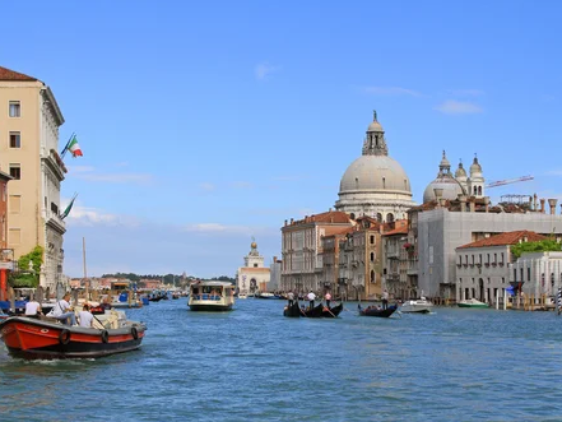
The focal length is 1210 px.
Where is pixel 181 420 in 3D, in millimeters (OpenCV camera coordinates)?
(-1326, 2787, 16062)

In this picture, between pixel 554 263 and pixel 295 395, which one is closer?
pixel 295 395

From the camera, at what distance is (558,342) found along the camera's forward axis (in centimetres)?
3461

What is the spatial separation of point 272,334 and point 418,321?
14553 mm

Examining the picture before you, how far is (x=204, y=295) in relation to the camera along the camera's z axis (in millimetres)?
68373

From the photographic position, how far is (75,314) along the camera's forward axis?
2617 centimetres

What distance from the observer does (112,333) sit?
25.8 meters

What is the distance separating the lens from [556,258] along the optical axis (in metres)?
78.1

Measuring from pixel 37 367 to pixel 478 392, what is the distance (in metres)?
8.49

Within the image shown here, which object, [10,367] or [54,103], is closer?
[10,367]

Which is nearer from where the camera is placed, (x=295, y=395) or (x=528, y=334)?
(x=295, y=395)

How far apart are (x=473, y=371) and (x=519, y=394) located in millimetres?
4316

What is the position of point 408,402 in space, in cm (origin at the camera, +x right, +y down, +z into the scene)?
(192, 287, 1813)

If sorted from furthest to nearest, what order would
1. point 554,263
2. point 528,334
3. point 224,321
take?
1. point 554,263
2. point 224,321
3. point 528,334

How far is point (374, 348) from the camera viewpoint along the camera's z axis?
3120 centimetres

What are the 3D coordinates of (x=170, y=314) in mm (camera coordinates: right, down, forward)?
(-5903, 5496, 64170)

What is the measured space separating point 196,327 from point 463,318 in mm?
18334

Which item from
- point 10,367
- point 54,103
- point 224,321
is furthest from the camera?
point 54,103

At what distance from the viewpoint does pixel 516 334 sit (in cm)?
3948

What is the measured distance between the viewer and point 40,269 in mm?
54728

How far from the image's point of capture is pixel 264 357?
27688 millimetres

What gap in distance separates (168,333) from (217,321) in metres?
12.5

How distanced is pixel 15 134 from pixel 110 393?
128ft
